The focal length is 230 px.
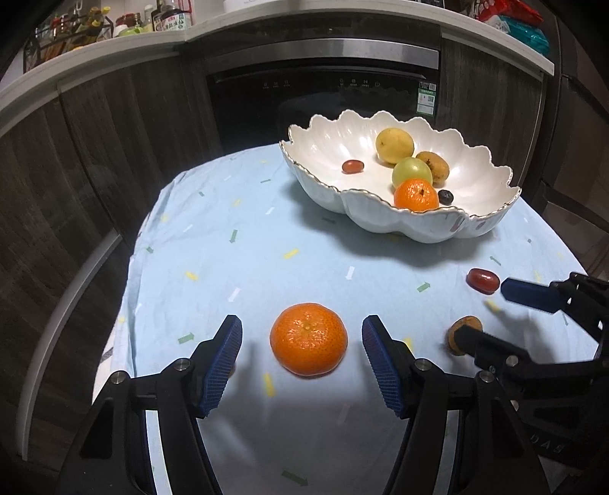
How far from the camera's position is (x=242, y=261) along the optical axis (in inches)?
7.96

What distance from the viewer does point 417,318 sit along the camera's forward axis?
155 millimetres

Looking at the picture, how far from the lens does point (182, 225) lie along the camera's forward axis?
0.24 m

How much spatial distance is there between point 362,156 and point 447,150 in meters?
0.14

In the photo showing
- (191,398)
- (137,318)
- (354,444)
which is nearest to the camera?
(191,398)

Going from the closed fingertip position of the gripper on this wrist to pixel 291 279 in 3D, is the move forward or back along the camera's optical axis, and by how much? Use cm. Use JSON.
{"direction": "forward", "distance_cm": 5.7}

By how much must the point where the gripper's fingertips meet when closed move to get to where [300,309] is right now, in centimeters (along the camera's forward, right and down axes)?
(0.3, 0.0, -0.6)

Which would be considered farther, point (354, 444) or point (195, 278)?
point (195, 278)

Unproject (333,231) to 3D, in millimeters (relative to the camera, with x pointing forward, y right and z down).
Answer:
(224, 31, -27)

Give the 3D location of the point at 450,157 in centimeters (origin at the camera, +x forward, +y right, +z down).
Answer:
(27.6, 22.5, -15.5)

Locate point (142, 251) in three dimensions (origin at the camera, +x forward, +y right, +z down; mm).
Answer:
(209, -169, -8)

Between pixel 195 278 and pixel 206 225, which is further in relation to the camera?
pixel 206 225

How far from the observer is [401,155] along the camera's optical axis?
0.28 meters

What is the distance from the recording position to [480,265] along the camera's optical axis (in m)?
0.18

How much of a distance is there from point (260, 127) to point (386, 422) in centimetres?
65.4

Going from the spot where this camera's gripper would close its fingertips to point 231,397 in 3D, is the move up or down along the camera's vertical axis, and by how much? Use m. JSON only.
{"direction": "down", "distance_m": 0.052}

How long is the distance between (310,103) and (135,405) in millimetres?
609

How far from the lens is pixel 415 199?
0.627 feet

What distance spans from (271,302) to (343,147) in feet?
0.83

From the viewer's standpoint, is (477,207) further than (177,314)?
Yes

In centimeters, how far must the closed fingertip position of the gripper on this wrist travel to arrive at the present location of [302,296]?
4.7

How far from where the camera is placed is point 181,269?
19.8 cm

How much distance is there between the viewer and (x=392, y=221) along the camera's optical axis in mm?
163

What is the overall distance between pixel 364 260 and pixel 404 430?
13.9 cm

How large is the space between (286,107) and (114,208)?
461 millimetres

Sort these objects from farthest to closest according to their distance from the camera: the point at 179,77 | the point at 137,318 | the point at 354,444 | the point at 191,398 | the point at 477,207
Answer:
1. the point at 179,77
2. the point at 477,207
3. the point at 137,318
4. the point at 354,444
5. the point at 191,398

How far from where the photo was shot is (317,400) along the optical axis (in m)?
0.12
